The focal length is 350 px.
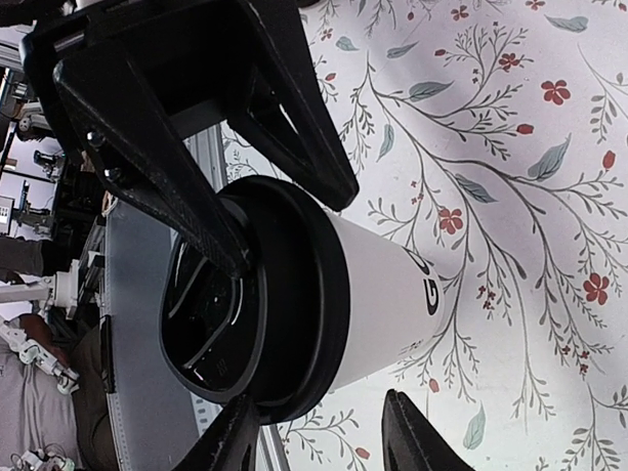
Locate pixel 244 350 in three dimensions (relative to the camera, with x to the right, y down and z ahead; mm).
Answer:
(-20, 34, 98)

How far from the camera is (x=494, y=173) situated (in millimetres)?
170

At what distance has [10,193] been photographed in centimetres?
259.3

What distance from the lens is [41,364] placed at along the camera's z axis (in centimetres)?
71.0

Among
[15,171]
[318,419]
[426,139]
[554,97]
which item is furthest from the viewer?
[15,171]

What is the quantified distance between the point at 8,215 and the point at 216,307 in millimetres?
3831

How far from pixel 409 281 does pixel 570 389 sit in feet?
0.327

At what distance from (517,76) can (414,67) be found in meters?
0.075

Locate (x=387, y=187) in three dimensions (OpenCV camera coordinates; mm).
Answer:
(47, -30, 217)

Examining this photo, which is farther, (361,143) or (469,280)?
(361,143)

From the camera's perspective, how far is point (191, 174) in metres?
0.085

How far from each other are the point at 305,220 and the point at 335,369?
0.142ft

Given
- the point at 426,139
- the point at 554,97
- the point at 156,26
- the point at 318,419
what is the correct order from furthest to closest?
the point at 318,419
the point at 426,139
the point at 554,97
the point at 156,26

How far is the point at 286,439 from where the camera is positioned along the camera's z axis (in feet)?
0.791

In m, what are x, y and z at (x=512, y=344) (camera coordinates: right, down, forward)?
(0.099, 0.054, 0.149)

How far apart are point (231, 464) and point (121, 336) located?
602mm

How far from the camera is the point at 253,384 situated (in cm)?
9.1

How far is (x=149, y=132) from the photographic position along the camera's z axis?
0.266 feet

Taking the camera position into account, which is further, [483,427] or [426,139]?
[426,139]

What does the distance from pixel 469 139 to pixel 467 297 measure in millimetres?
89

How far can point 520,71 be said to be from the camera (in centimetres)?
16.2

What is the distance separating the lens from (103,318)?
24.90 inches

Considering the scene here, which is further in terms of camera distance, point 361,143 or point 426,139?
point 361,143
